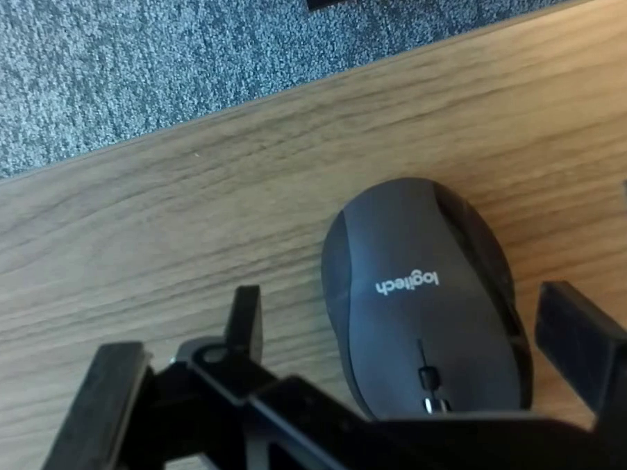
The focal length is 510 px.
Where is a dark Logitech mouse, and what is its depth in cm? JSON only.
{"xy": [416, 273], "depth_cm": 16.5}
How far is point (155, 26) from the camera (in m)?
0.936
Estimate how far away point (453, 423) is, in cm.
9.5
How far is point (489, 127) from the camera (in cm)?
18.7
